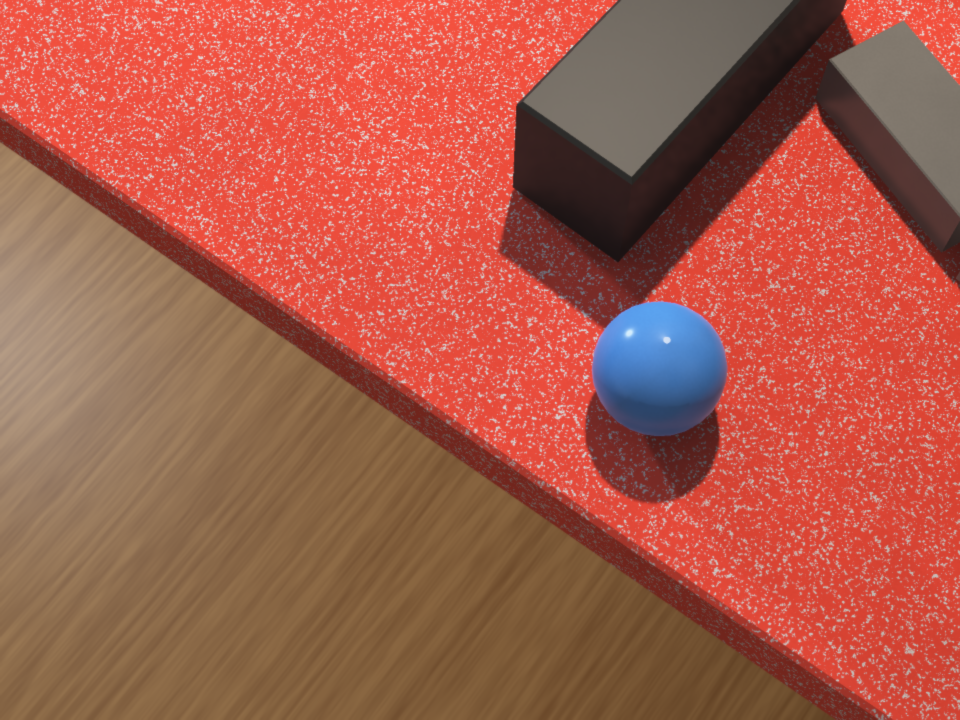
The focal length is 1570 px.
Give the range difference of the point at (23,461) relative to the point at (571,207). Roughly is fine.
Looks like 96 centimeters.
What's the camera depth reading for the ball at (659,368)? Roughly is fine.
Approximately 48 centimeters.
The point at (569,165) and the ball at (659,368): distance? Roughly is fine.
roughly 8 centimeters
How far into the scene is the point at (548,358), counting from the camera? Roughly is fine.
About 52 centimeters.
How long would a straight line from the point at (648,157) to the point at (619,395) be? Roughly is fine.
It's about 8 centimeters.
Report the depth value at the point at (747,307). Roughly is fine.
53 centimeters, roughly.
